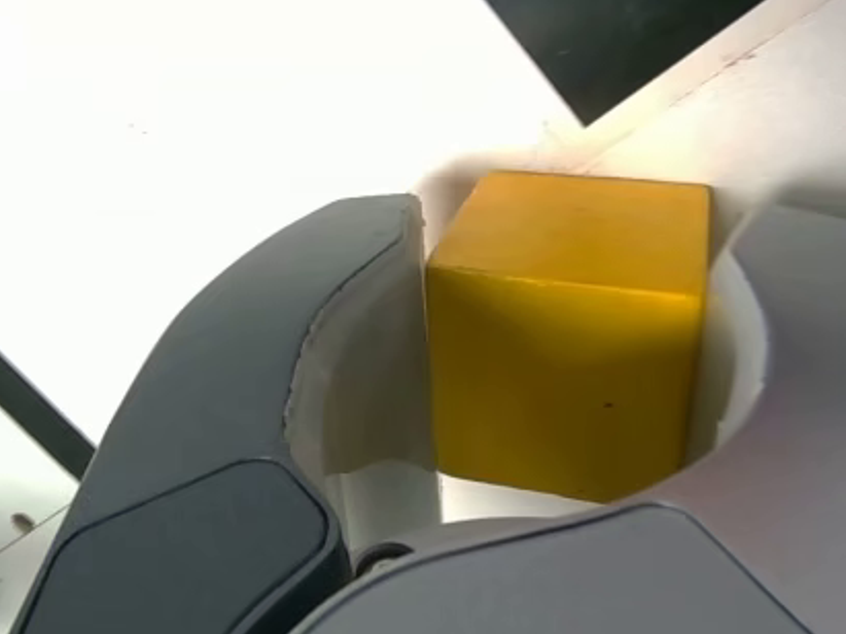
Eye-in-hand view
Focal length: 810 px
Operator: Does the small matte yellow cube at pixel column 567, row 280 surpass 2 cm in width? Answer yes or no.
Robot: Yes
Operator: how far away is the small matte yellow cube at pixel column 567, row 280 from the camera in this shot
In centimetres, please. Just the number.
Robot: 11.3
